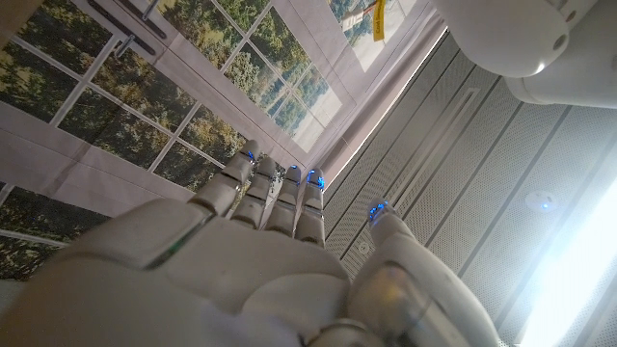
Query: Estimate the distance from the camera to the point at <523, 265>. Use millimetres. Digits only.
Result: 971
Query: Who's farther from the camera here, the point at <494, 208> or the point at <344, 197>?
Result: point at <344, 197>
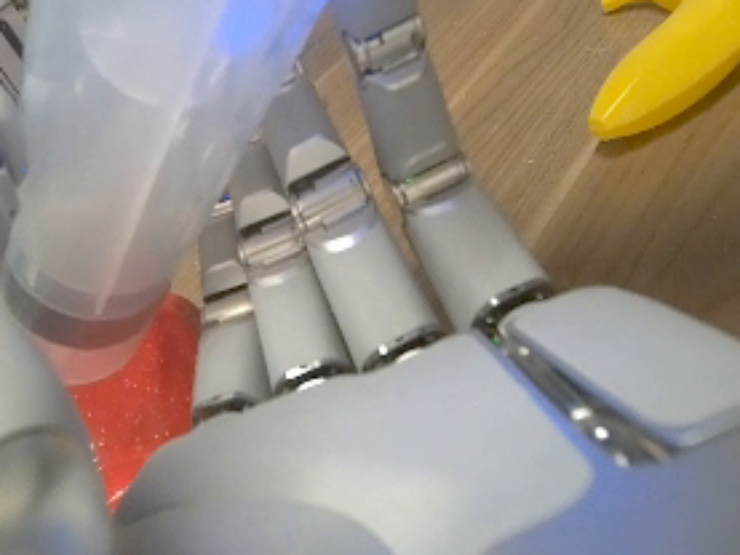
Query: Estimate the distance from the camera to the point at <575, 49>. Use millimetres. Digits only.
Result: 379
Query: Who's farther from the camera here, the point at <578, 134> or the point at <645, 268>?
Result: point at <578, 134>
